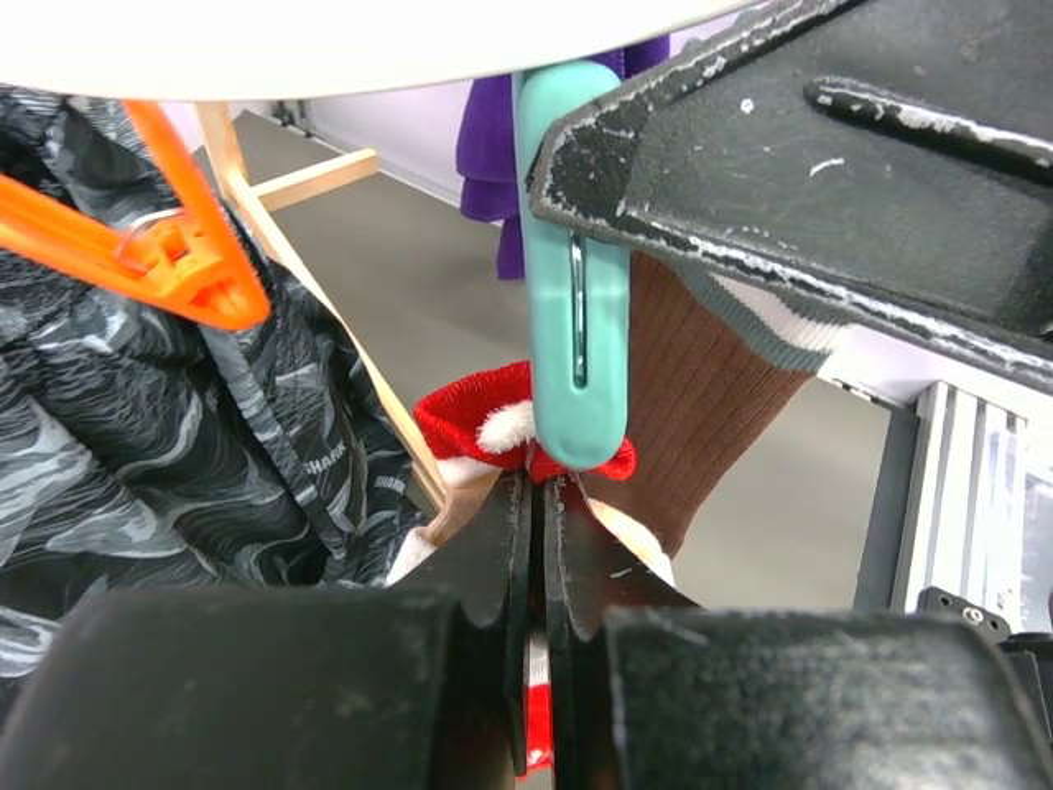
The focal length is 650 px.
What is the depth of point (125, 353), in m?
0.197
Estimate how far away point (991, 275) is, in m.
0.077
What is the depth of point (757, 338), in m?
0.094
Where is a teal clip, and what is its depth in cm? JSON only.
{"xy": [576, 275], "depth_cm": 8.6}
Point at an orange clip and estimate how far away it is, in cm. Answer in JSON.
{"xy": [185, 264], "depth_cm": 11.9}
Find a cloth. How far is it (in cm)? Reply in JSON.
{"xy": [176, 451], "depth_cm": 21.8}
